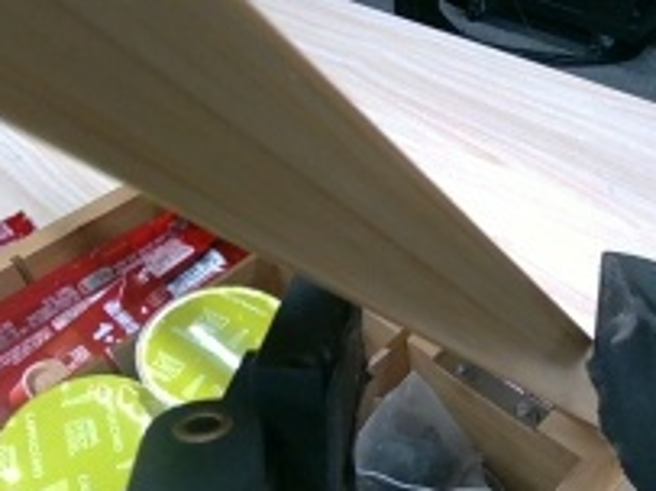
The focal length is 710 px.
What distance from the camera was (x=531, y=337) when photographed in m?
0.092

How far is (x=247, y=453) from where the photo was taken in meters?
0.064

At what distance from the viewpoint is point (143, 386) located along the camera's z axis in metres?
0.228

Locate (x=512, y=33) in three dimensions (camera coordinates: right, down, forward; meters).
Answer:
(0.485, -0.556, 1.806)

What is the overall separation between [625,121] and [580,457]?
0.997 feet

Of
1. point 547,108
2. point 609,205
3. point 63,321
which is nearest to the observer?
point 63,321

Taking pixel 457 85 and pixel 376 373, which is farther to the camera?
pixel 457 85

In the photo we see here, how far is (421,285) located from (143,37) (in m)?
0.040

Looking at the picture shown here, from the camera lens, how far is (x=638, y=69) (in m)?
1.674

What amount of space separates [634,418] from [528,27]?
1.875 meters

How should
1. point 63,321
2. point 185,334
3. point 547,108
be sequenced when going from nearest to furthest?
point 185,334
point 63,321
point 547,108

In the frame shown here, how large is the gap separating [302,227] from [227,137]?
12 mm

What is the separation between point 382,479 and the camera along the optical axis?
19.1 centimetres

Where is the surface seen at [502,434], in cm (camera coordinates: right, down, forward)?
(5.3, 5.7, 20.5)

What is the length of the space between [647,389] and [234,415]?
46 millimetres

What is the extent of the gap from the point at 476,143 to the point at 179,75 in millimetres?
395

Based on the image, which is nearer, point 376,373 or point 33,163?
point 376,373

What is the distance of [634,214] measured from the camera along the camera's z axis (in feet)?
1.180

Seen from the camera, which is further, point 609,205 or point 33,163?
point 33,163

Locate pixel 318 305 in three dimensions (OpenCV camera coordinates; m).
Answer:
(-0.001, 0.007, 0.082)

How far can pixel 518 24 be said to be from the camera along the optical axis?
178.8 cm

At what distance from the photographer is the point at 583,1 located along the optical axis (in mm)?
1625

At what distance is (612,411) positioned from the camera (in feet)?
0.290
